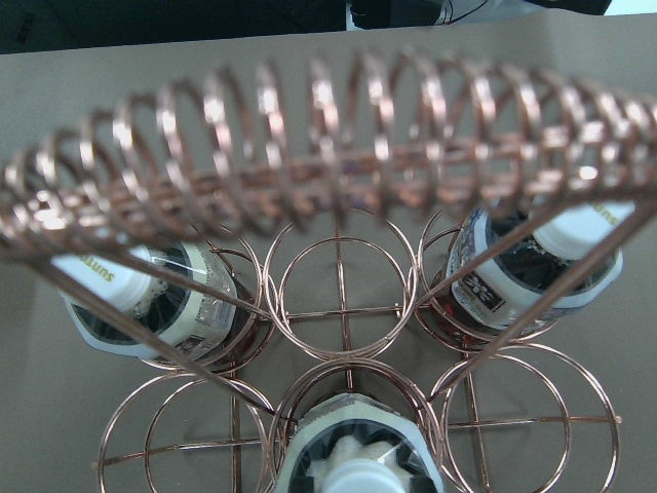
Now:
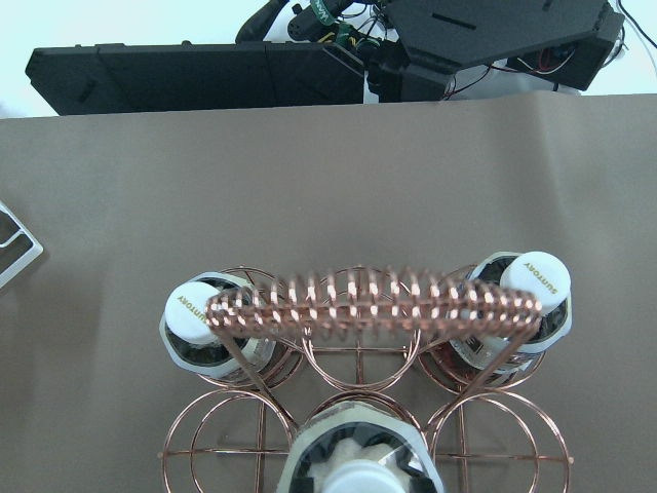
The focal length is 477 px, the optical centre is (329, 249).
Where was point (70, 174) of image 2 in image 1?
[4, 116]
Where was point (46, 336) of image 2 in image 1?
out of view
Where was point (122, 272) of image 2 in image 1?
hidden
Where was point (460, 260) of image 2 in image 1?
hidden
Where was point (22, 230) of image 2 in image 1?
out of view
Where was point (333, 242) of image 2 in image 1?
hidden
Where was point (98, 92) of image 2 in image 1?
[40, 26]
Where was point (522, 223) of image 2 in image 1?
hidden
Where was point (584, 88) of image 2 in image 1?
[600, 14]
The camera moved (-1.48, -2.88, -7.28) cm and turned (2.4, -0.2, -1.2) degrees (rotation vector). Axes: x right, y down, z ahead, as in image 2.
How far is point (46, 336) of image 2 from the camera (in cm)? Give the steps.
Same point in image 1: out of view, so can't triangulate
Depth by eye: about 45.6 cm
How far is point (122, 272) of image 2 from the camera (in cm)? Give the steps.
Same point in image 1: hidden, so can't triangulate
Depth by eye: about 47.6 cm
